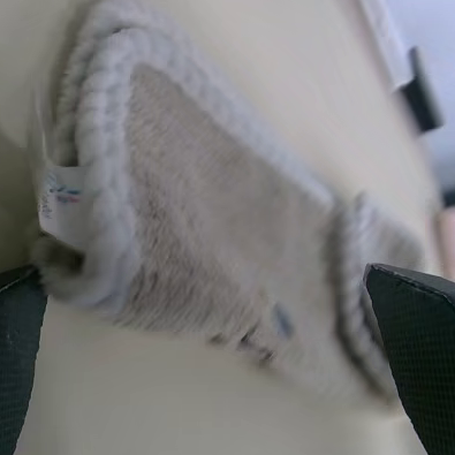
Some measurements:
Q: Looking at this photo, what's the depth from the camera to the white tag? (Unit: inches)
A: 3.5 in
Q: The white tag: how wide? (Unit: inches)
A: 0.4 in
